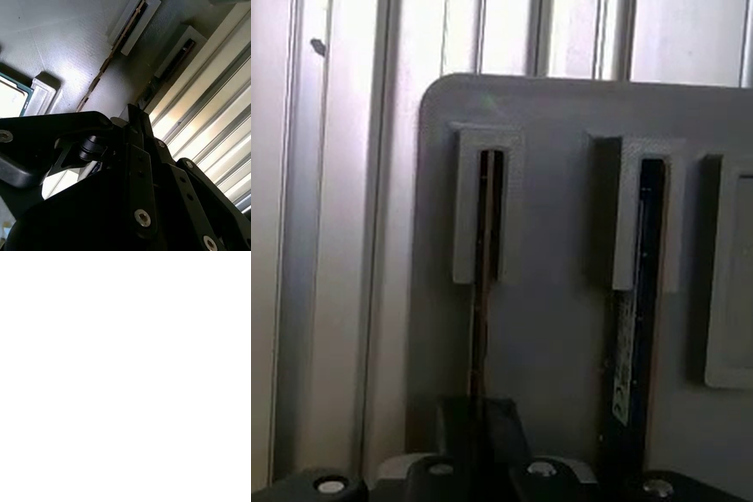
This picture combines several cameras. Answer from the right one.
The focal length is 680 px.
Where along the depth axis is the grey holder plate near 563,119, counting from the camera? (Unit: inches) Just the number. 6.7
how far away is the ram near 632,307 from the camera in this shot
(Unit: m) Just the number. 0.167
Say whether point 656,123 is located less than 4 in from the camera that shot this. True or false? false
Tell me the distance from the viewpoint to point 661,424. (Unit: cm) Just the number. 18.4
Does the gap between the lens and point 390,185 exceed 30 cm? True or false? false
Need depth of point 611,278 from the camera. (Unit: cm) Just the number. 16.2
